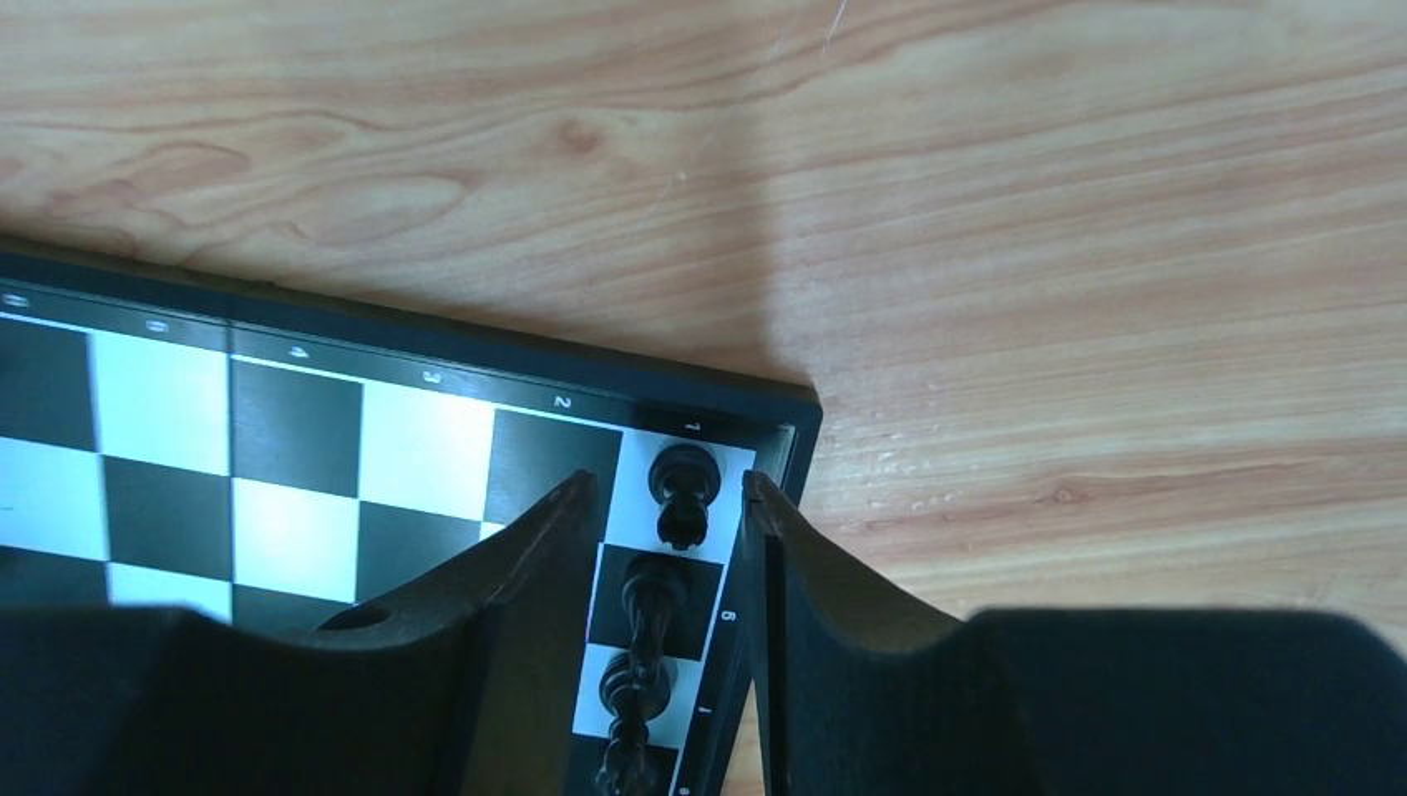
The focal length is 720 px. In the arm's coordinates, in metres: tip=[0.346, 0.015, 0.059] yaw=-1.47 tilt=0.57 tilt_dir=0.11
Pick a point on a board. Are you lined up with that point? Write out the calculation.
Board: at (256, 465)
Going straight down, the gripper lands at: (673, 445)
Error right in the picture: about -0.104 m
Error up in the picture: about -0.007 m
Picture right, in the arm's axes = (cos(yaw), sin(yaw)) = (cos(-1.47), sin(-1.47)) = (0.101, -0.995)
Picture up, in the arm's axes = (-sin(yaw), cos(yaw)) = (0.995, 0.101)
Move = error right * picture right + error up * picture up = -0.104 * (0.101, -0.995) + (-0.007) * (0.995, 0.101) = (-0.017, 0.103) m
Goal = tip + move = (0.346, 0.015) + (-0.017, 0.103) = (0.329, 0.118) m
Length of the move = sqrt((-0.017)^2 + 0.103^2) = 0.104 m
Lined up (within 0.02 m)? 0.104 >= 0.02, so no
